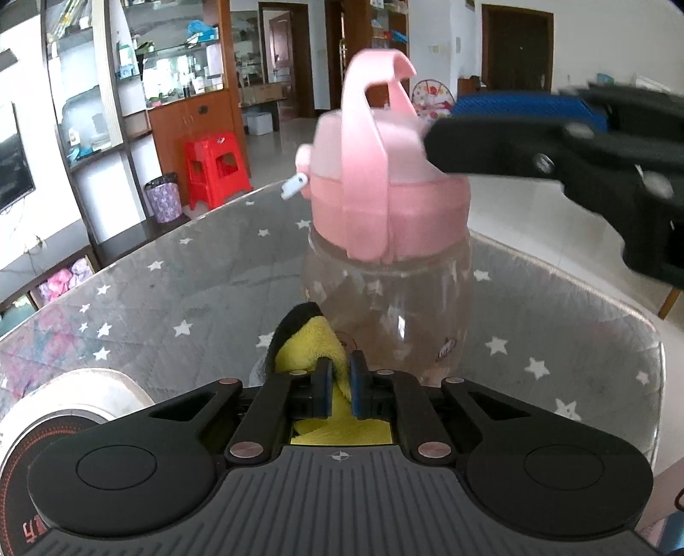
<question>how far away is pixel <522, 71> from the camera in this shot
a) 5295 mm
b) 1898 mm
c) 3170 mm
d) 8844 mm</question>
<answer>c</answer>
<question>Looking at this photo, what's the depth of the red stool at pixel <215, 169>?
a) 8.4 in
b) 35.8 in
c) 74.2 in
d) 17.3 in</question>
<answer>c</answer>
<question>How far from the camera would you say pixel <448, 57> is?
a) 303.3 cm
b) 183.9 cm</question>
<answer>a</answer>
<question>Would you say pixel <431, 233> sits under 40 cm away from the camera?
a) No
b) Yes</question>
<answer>b</answer>
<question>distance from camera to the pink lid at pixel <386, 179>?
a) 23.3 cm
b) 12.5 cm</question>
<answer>b</answer>
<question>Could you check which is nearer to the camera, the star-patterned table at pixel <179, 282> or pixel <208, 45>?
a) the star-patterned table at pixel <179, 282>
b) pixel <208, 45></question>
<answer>a</answer>
